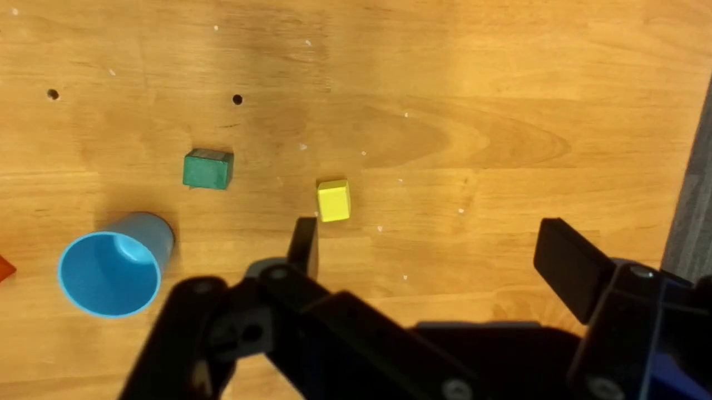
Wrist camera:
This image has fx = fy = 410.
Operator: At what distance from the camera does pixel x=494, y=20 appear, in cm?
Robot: about 41.2 cm
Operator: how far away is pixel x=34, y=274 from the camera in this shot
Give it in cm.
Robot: about 41.5 cm
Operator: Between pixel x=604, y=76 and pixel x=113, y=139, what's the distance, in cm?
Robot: about 51.0 cm
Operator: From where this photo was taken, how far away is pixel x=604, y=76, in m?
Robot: about 0.445 m
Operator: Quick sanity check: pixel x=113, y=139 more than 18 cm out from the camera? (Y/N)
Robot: Y
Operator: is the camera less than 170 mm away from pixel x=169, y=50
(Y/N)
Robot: N
